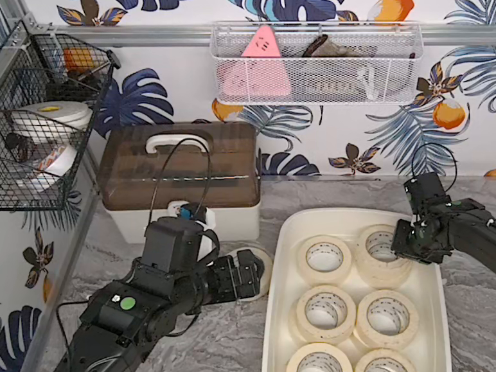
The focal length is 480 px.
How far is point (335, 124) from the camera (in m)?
1.149
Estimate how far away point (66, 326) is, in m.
0.970
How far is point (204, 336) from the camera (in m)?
0.959
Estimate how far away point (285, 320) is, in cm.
95.5
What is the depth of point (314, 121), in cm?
113.3
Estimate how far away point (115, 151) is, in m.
1.015
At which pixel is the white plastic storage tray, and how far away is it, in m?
(353, 340), 0.932 m
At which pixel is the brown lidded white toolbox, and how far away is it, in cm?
(220, 171), 93.4 cm
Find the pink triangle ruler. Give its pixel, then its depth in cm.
(260, 72), 88.5 cm
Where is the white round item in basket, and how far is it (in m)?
(47, 122), 0.806 m
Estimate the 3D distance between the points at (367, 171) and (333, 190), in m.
0.111
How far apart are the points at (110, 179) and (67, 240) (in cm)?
28.4
